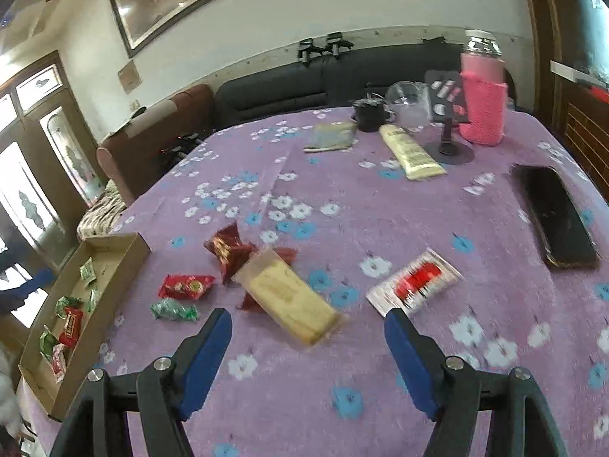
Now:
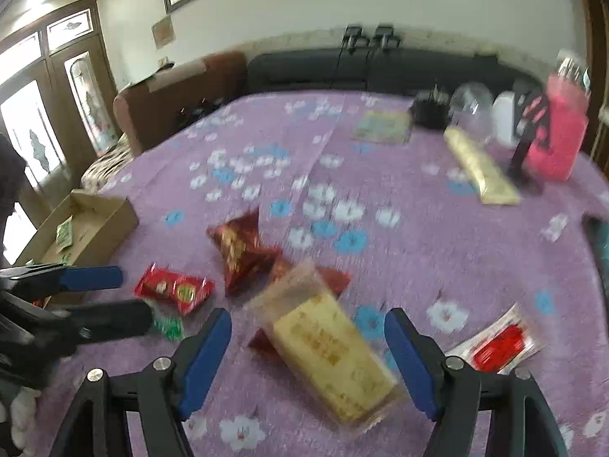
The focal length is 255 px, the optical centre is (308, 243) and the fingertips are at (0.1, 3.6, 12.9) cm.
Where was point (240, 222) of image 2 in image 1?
[224, 231]
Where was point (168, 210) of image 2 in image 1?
[172, 237]
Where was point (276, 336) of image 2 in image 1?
[254, 292]
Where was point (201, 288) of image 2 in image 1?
[205, 281]
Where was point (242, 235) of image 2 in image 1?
[228, 240]
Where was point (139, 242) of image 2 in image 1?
[154, 264]
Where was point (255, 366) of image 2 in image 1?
[247, 320]
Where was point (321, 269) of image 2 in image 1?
[277, 249]
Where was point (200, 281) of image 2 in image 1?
[204, 277]
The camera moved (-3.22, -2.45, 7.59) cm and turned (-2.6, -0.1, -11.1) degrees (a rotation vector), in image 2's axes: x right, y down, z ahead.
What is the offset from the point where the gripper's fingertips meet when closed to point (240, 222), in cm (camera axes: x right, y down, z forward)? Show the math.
Same point in image 1: (224, 231)
Lens distortion: too large to triangulate
Depth ≈ 17.8 cm
Right of the camera ≈ -4.9 cm
Down from the camera ≈ -1.5 cm
From the fingertips = (right, down, depth) - fingertips = (-4.9, -1.5, 17.8) - (0.1, 3.6, 12.9) = (-5.0, -5.1, 4.9) cm
If I closed now, would that point be between the fingertips? no
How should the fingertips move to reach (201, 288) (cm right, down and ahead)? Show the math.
Same point in image 1: (205, 281)
Lens distortion: small
With the camera's turn undone = (205, 281) rotated by (2.6, 0.1, 11.1) degrees = (202, 249)
Parallax in y = 249 - 288 = -39 px
Pixels from centre = 249 - 243 = 6 px
Depth = (focal length * move down - pixels from centre * move ahead) / parallax = (255 * (-2.45) - 6 * 7.59) / (-39) = (-624.75 - 45.54) / (-39) = -670.29 / (-39) = 17.2 cm
Right of the camera ≈ -7.9 cm
Down from the camera ≈ 3.3 cm
From the fingertips = (right, down, depth) - fingertips = (-7.9, 3.3, 17.2) - (0.1, 3.6, 12.9) = (-8.0, -0.3, 4.3) cm
If I closed now, would that point be between the fingertips? no
